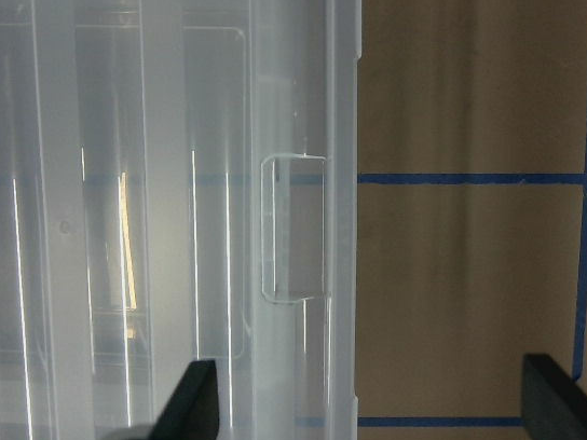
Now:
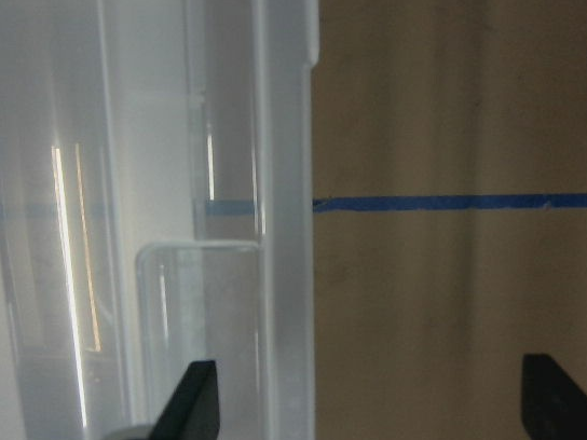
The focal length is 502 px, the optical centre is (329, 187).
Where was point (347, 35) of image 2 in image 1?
[375, 57]
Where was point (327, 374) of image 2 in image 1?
[357, 309]
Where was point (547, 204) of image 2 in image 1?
[522, 181]
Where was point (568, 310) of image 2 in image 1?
[541, 263]
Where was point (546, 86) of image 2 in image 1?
[519, 94]
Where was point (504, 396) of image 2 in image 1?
[493, 331]
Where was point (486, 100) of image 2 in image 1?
[474, 104]
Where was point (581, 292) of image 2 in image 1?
[551, 250]
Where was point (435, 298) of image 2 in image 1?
[439, 251]
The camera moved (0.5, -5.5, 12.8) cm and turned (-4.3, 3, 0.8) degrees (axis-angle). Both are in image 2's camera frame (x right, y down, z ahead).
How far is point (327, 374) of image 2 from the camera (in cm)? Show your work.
Match in image 1: (357, 309)
Lens distortion: small
With the camera's turn undone = (357, 309) rotated by (4.3, -3, -0.8) degrees = (332, 269)
Parallax in y = 269 - 374 = -105 px
Pixels from centre = 269 - 187 = 82 px
Depth = (focal length · move down - pixels from centre · move ahead) / parallax = (502 · (-5.5) - 82 · 12.8) / (-105) = (-2761 - 1049.6) / (-105) = -3810.6 / (-105) = 36.3 cm
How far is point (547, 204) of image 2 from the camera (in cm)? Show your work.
Match in image 1: (522, 181)
Lens distortion: small
With the camera's turn undone = (522, 181) rotated by (4.3, -3, -0.8) degrees = (493, 141)
Parallax in y = 141 - 204 = -63 px
Pixels from centre = 141 - 187 = -46 px
Depth = (focal length · move down - pixels from centre · move ahead) / parallax = (502 · (-5.5) - (-46) · 12.8) / (-63) = (-2761 - (-588.8)) / (-63) = -2172.2 / (-63) = 34.5 cm
